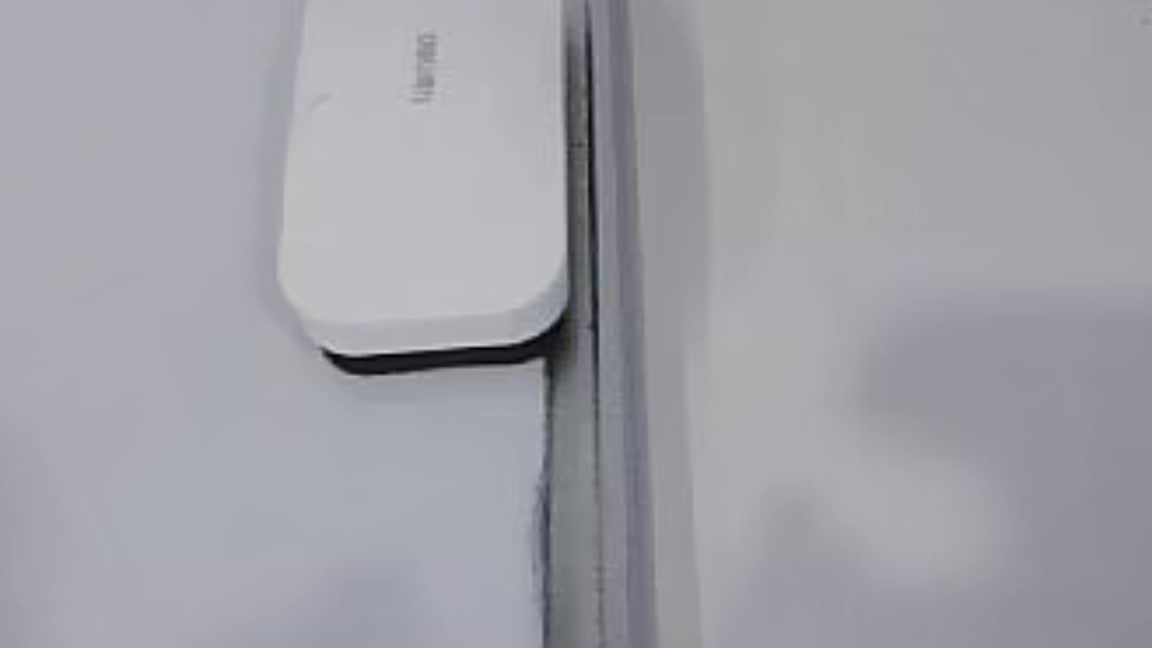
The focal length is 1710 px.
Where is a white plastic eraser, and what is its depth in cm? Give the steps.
Pixel: (428, 222)
Edges: (288, 141), (565, 141)
Size in the image = 565 − 288 = 277 px
Actual size ≈ 6.1 cm
Depth = focal length × actual size ÷ size in the image = 1710 × 6.1 ÷ 277 = 37.7 cm
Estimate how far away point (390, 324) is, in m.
0.355
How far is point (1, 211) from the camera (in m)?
0.417
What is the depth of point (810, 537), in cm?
36.0
